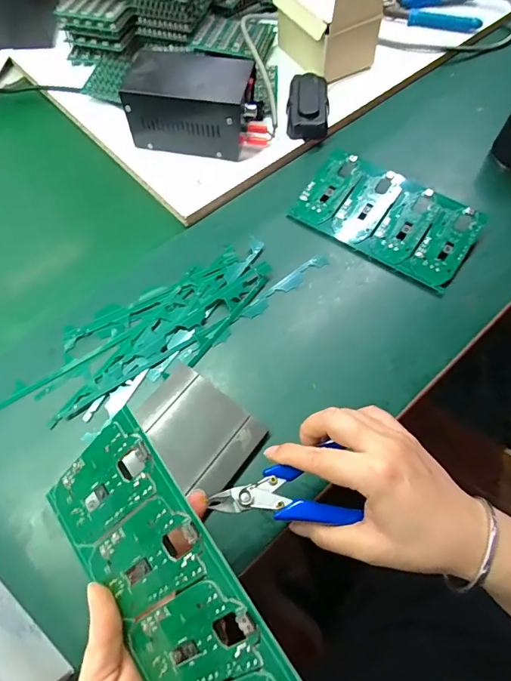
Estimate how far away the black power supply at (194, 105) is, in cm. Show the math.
Opposite edges: (119, 93), (244, 110)
True size ≈ 14.9 cm
Apparent size = √((244 − 119)² + (110 − 93)²) = 126 px
Focal length ≈ 430 px
Depth = focal length × true size / apparent size = 430 × 14.9 / 126 = 50.8 cm
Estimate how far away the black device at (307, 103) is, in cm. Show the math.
Opposite edges: (307, 73), (307, 141)
True size ≈ 8.8 cm
Apparent size = 141 − 73 = 68 px
Depth = focal length × true size / apparent size = 430 × 8.8 / 68 = 55.6 cm
